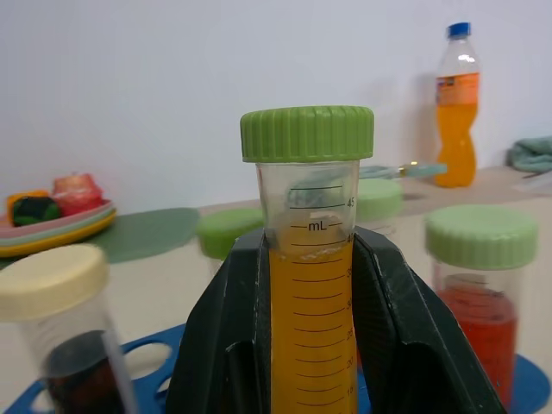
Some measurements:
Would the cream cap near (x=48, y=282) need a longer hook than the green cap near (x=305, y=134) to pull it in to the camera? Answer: yes
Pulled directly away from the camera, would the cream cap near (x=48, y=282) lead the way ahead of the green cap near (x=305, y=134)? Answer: yes
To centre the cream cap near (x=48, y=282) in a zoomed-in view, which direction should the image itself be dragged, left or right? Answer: right
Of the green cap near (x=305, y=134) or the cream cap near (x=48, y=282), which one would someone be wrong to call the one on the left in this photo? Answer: the green cap
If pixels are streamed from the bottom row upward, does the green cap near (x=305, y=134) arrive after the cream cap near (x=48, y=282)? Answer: yes
